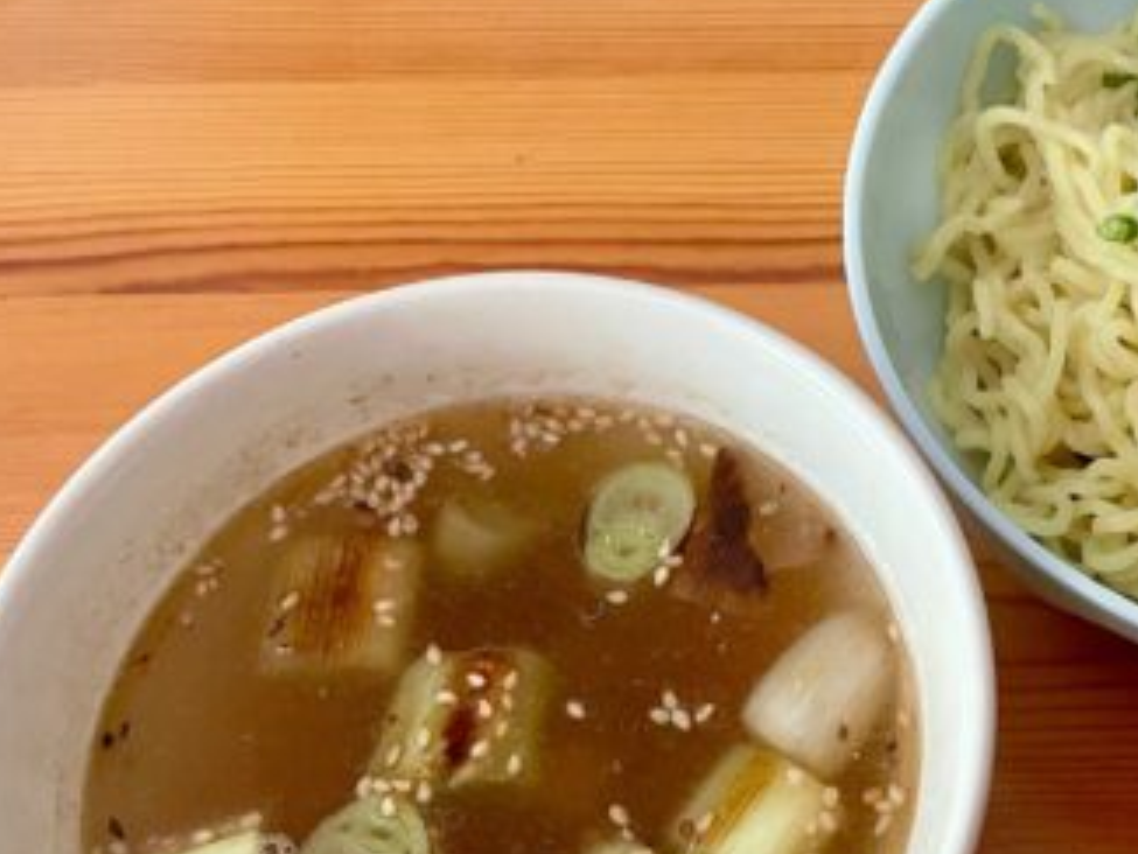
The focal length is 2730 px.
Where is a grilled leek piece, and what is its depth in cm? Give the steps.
Position in the image: (467, 719)
Endpoints: (372, 761), (554, 684)
Span in the image = sqrt((554 - 372)^2 + (761 - 684)^2) = 198 px
True span ≈ 3.0 cm
Distance = focal length * true span / span in the image = 2730 * 3.0 / 198 = 41.4 cm
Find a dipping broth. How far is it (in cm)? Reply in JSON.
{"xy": [498, 792], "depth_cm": 41.8}
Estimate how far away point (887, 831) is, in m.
0.41
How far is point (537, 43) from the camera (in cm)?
54.8
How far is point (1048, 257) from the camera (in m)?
0.50
